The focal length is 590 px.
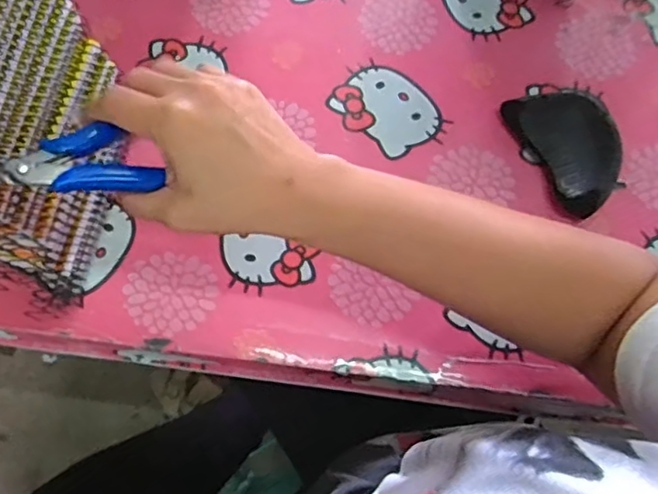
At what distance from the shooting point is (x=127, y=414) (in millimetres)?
1179

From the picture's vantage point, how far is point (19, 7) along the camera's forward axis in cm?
28.7

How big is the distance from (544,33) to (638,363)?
0.336 m

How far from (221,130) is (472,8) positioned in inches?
13.49

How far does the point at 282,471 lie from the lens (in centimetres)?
67.1

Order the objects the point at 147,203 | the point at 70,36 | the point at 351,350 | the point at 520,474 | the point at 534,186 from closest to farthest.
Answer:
1. the point at 520,474
2. the point at 147,203
3. the point at 70,36
4. the point at 351,350
5. the point at 534,186

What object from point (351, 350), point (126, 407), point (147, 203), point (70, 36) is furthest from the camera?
point (126, 407)

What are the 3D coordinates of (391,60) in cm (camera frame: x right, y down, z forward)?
(5.2, -15.7, 50.4)

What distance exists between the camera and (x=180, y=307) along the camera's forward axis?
1.405 ft

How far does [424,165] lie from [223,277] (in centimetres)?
18.2

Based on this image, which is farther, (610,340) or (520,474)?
(610,340)

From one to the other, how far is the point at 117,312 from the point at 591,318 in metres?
0.309

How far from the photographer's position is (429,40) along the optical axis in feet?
1.679

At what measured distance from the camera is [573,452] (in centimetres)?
29.1

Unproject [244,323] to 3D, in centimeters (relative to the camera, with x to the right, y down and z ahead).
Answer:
(-6.2, 5.6, 42.9)

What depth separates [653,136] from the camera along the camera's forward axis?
19.58 inches

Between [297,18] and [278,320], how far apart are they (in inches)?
10.25

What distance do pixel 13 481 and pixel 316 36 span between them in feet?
3.678

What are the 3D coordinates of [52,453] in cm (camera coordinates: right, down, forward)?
(-56.5, 42.2, 117.9)

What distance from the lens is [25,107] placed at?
307 millimetres

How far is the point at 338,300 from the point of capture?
441 millimetres

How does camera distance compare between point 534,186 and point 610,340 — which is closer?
point 610,340

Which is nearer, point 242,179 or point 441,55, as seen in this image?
point 242,179
